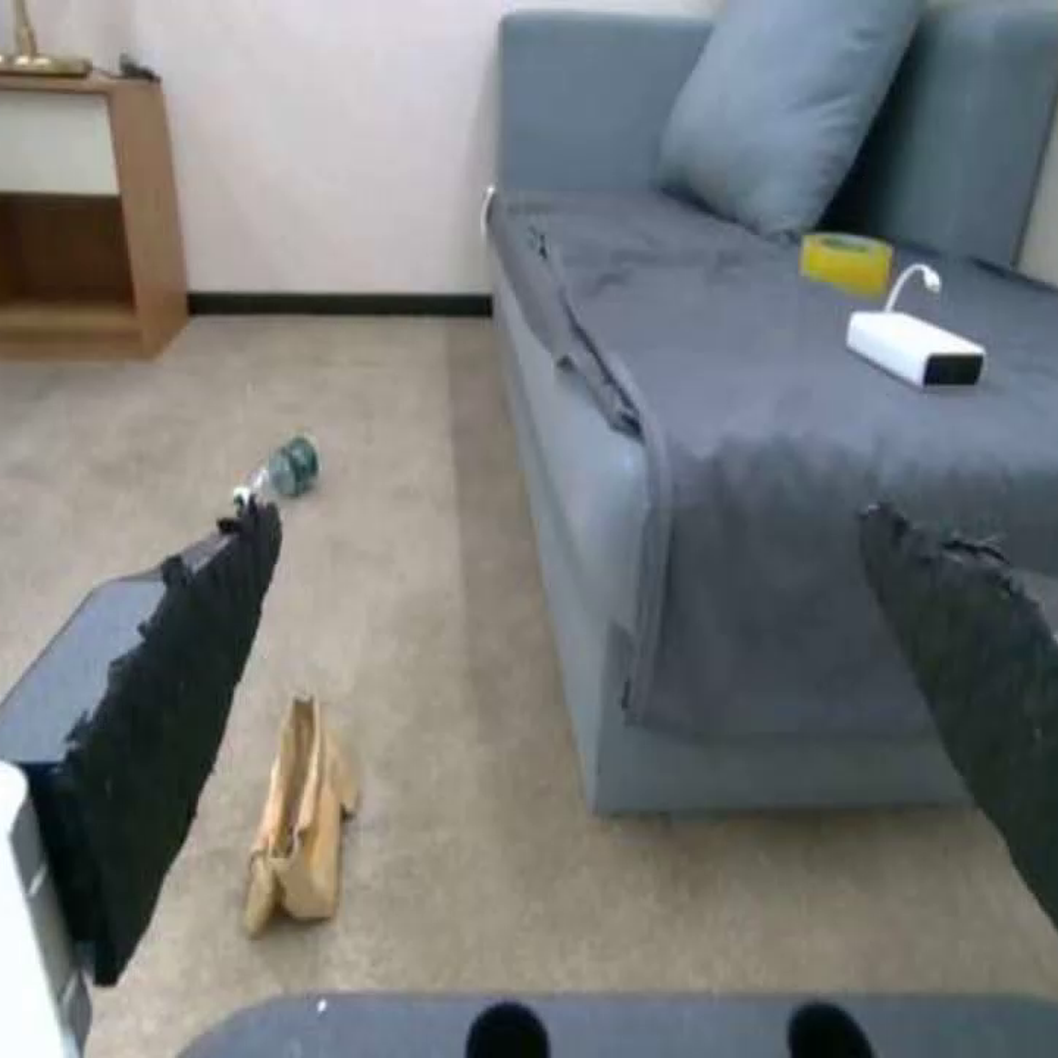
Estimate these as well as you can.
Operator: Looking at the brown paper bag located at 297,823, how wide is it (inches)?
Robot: 2.9 inches
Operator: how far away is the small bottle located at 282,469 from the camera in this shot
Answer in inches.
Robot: 45.1 inches
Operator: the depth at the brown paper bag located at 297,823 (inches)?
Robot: 24.3 inches
